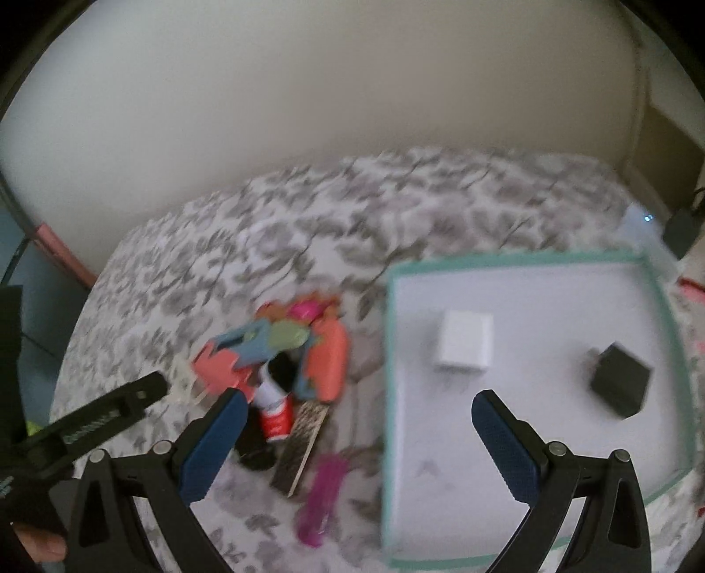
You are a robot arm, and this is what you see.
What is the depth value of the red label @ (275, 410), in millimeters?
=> Close to 200 mm.
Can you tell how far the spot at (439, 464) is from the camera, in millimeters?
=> Close to 165 mm.
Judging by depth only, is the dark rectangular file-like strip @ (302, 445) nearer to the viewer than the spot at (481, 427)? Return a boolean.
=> False
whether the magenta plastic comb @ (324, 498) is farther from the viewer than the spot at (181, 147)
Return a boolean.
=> False
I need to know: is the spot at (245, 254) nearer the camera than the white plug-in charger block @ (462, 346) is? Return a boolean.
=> False
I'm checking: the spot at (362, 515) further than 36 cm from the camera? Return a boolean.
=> False
